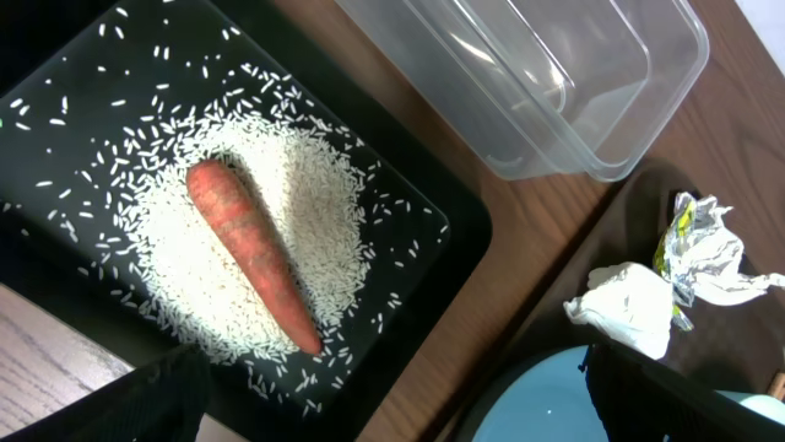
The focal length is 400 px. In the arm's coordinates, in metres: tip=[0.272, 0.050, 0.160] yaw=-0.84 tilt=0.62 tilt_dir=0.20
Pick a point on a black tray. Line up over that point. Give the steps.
Black tray: at (42, 258)
Where the gripper would land: (303, 291)
Offset right in the picture ≈ -0.136 m
Offset up in the picture ≈ 0.019 m
Picture right, in the arm's axes = (cos(yaw), sin(yaw)) = (cos(-0.84), sin(-0.84)) = (0.667, -0.745)
Picture up, in the arm's axes = (-sin(yaw), cos(yaw)) = (0.745, 0.667)
Move = offset right × picture right + offset up × picture up = -0.136 × (0.667, -0.745) + 0.019 × (0.745, 0.667) = (-0.077, 0.114) m
Goal = tip + move = (0.272, 0.050) + (-0.077, 0.114) = (0.195, 0.164) m
Distance to move = √((-0.077)² + 0.114²) = 0.138 m
Lined up before moving (within 0.02 m)? 0.138 ≥ 0.02, so no
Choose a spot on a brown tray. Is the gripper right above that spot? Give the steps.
Brown tray: at (726, 355)
Where the gripper would land: (303, 291)
Offset right in the picture ≈ 0.398 m
Offset up in the picture ≈ -0.070 m
Picture right, in the arm's axes = (cos(yaw), sin(yaw)) = (cos(-0.84), sin(-0.84)) = (0.667, -0.745)
Picture up, in the arm's axes = (-sin(yaw), cos(yaw)) = (0.745, 0.667)
Move = offset right × picture right + offset up × picture up = 0.398 × (0.667, -0.745) + (-0.070) × (0.745, 0.667) = (0.213, -0.343) m
Goal = tip + move = (0.272, 0.050) + (0.213, -0.343) = (0.485, -0.293) m
Distance to move = √(0.213² + (-0.343)²) = 0.404 m
Lined up (within 0.02 m)? 0.404 ≥ 0.02, so no
